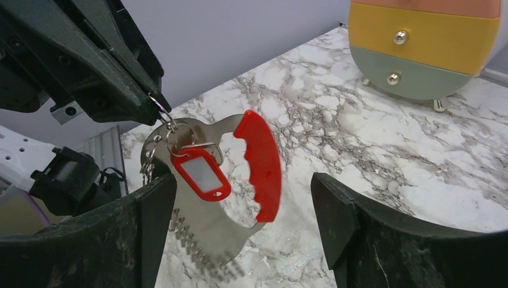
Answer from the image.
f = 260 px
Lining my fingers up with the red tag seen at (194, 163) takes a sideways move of 2.7 cm left.
